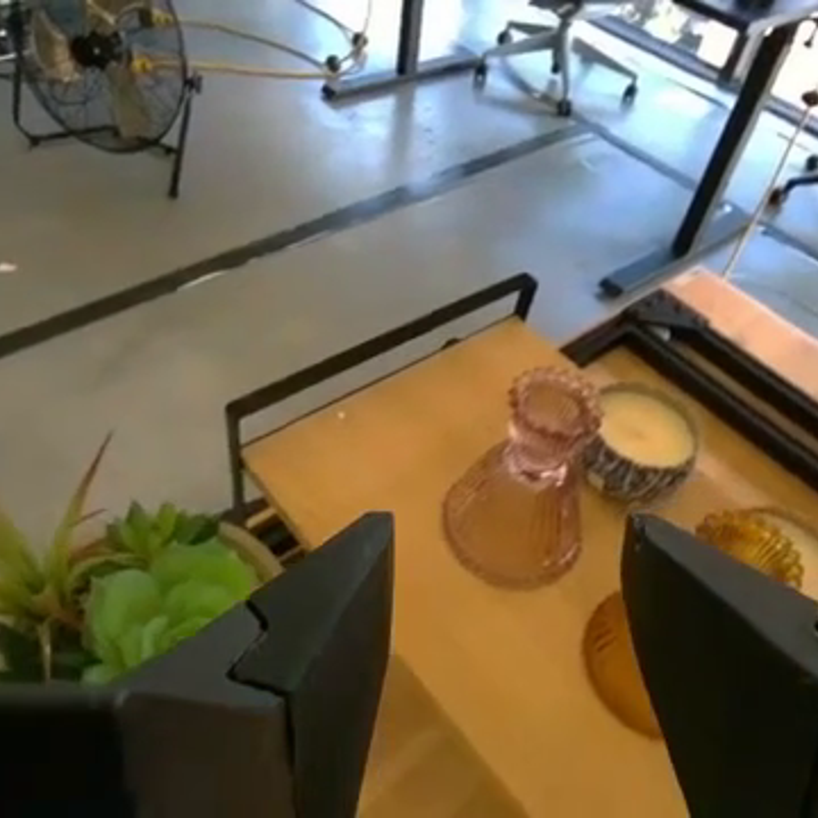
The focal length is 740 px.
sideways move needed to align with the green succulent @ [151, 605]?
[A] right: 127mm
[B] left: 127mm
[B] left: 127mm

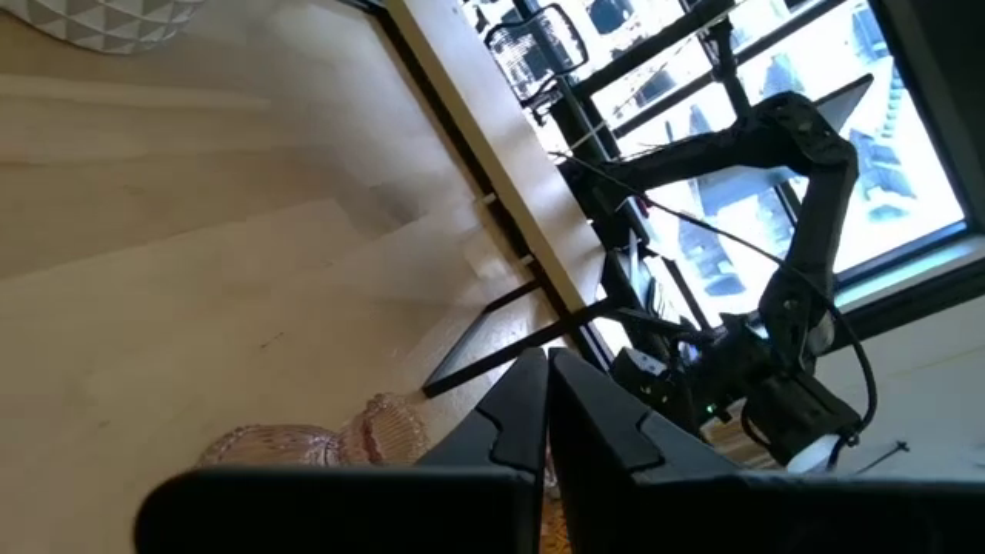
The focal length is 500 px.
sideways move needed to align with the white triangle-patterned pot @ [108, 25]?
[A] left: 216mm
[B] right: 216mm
[A] left: 216mm

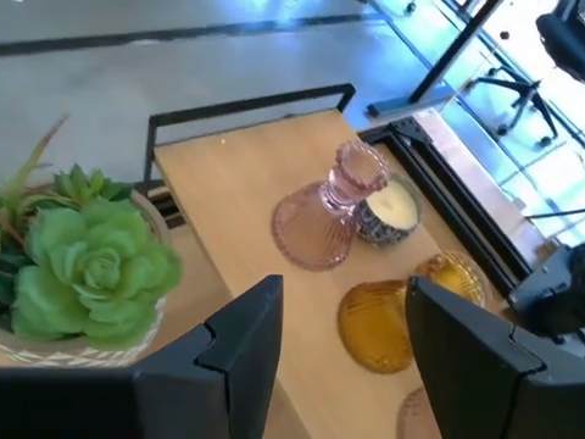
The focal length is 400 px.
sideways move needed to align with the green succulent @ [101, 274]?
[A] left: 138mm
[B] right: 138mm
[A] left: 138mm

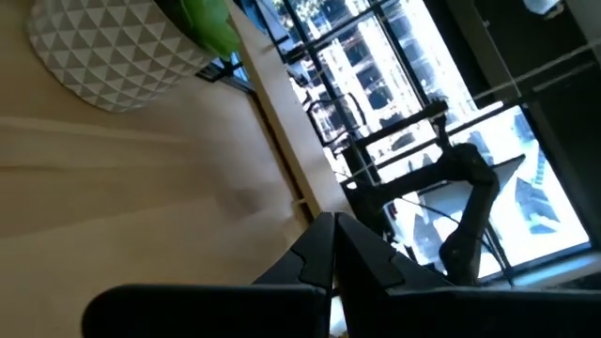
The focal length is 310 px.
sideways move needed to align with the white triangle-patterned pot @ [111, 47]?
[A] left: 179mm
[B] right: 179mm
[A] left: 179mm

